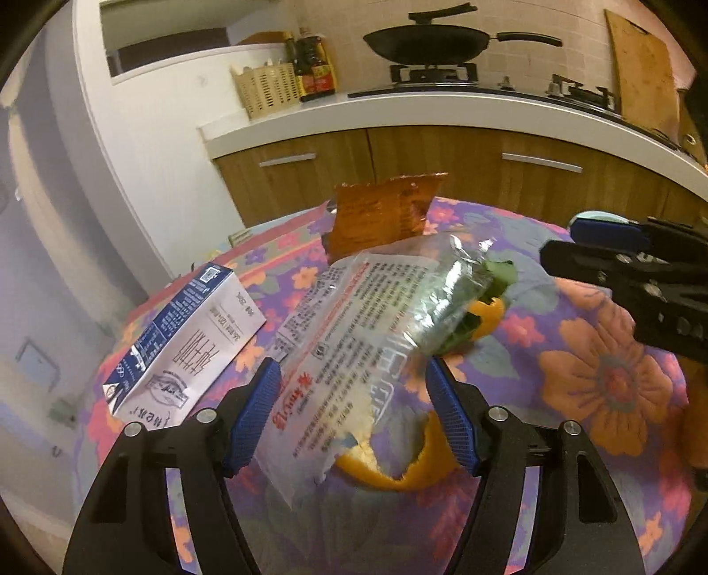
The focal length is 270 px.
**How far does the camera sit from point [523, 373]?**
The range from the camera to point [523, 373] is 5.3 in.

**If I'm looking through this camera, how far away is point [537, 265]?**
Looking through the camera, point [537, 265] is about 7.4 in away.

**What is the direct line distance between point [359, 148] and point [492, 165]?**
As the crow flies, point [359, 148] to point [492, 165] is 9.1 in.

**Along the viewing direction, how far away is point [492, 165]?**
The estimated depth of point [492, 165] from the camera is 14.5 in.

**From where the camera stands, is point [359, 148] or point [228, 408] closer?**
For point [359, 148] versus point [228, 408], closer to the camera is point [228, 408].

